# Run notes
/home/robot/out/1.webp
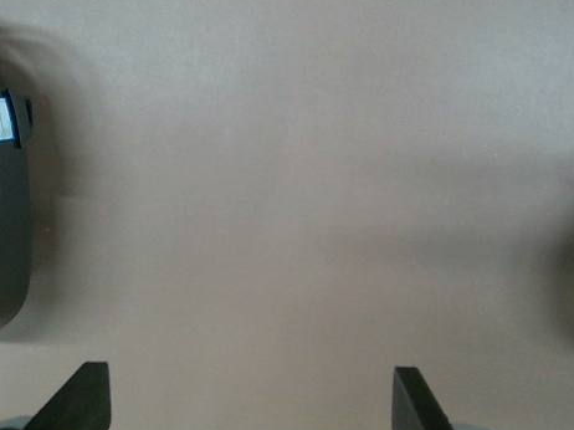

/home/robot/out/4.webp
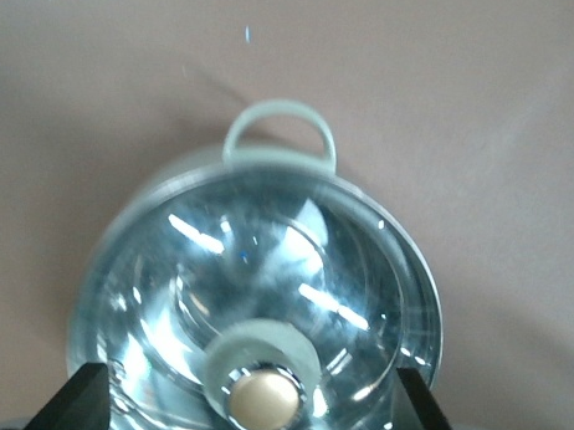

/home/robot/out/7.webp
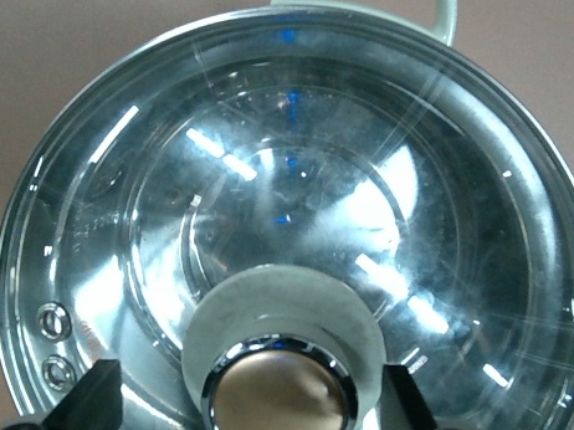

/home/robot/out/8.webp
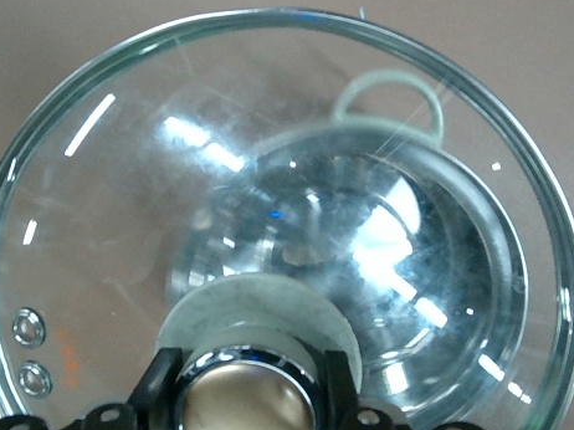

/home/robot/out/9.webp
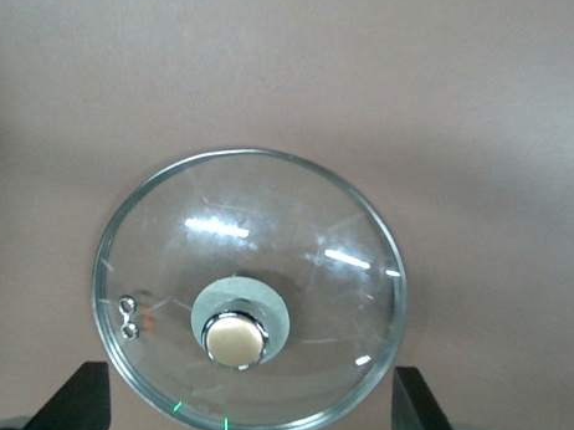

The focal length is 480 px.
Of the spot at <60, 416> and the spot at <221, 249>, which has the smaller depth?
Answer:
the spot at <60, 416>
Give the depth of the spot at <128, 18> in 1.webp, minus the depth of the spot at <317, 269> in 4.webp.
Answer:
14.3 cm
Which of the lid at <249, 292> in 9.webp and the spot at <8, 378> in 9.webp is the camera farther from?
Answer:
the spot at <8, 378> in 9.webp
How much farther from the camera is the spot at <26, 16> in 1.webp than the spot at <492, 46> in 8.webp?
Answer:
14.9 cm
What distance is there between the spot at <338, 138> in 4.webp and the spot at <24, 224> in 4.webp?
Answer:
28.1 cm
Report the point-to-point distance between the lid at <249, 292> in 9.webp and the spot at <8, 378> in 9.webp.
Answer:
23.7 cm
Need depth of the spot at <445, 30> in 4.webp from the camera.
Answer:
41.3 cm
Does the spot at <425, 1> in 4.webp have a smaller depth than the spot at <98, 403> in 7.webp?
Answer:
no
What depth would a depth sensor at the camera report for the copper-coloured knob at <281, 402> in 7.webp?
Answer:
14.2 cm
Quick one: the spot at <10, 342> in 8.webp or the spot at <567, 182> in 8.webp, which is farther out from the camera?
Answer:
the spot at <567, 182> in 8.webp
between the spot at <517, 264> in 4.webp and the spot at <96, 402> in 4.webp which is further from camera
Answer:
the spot at <517, 264> in 4.webp
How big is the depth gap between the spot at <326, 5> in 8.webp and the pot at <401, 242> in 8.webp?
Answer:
18.6 cm
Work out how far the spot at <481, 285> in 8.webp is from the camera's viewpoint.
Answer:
21.5 cm
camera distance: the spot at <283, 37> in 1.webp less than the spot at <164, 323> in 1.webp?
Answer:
yes
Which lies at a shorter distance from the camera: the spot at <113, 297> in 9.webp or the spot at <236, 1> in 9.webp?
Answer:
the spot at <236, 1> in 9.webp
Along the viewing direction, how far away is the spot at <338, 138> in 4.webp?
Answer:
42.3 cm
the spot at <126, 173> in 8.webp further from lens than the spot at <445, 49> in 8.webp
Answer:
no
